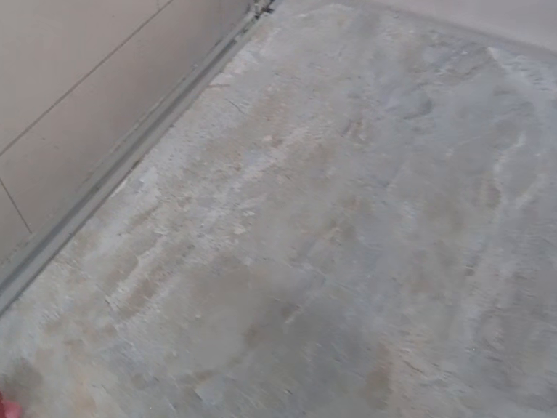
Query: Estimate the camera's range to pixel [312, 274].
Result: Roughly 34.1 centimetres.
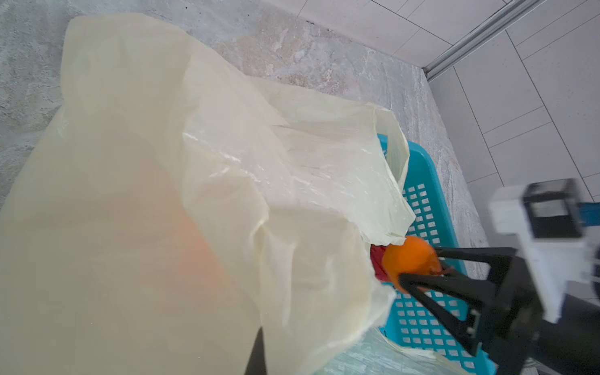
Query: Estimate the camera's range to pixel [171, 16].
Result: Roughly 35.1 centimetres.
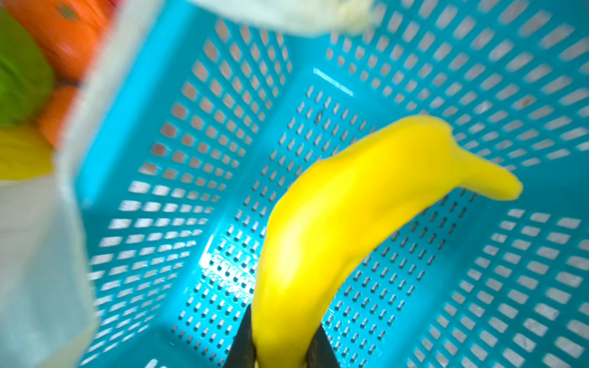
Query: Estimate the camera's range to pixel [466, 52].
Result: Roughly 12.2 centimetres.
